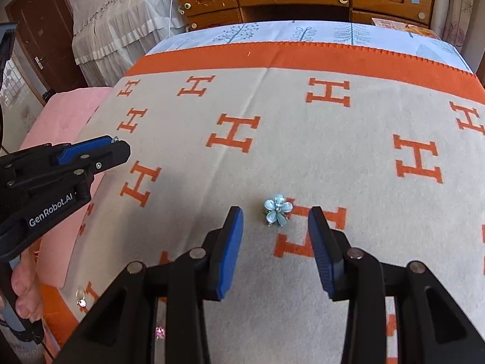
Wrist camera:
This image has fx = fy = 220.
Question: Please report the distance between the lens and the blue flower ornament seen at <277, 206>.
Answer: 14.3 centimetres

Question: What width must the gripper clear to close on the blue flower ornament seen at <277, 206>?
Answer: 1.8 centimetres

